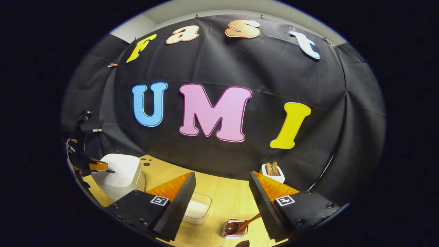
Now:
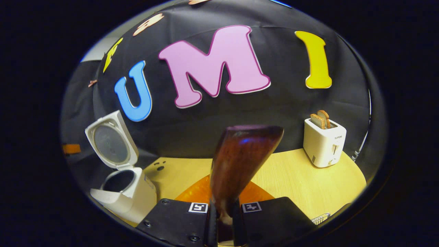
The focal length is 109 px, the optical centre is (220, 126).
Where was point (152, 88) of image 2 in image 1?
[165, 108]
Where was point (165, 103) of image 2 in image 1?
[171, 124]
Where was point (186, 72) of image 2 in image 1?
[194, 113]
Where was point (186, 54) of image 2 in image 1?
[199, 99]
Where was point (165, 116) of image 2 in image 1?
[166, 131]
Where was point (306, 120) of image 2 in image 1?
[262, 165]
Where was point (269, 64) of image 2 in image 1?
[250, 126]
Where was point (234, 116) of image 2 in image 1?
[213, 150]
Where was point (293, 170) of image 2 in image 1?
[239, 194]
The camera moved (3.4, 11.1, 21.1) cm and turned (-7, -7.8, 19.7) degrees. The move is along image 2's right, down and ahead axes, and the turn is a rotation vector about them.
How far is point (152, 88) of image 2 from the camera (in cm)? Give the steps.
In image 1: (165, 108)
Lens distortion: too large to triangulate
Depth by eye ≈ 37.8 cm
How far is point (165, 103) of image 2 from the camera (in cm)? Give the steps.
In image 1: (171, 124)
Lens distortion: too large to triangulate
Depth by eye ≈ 41.0 cm
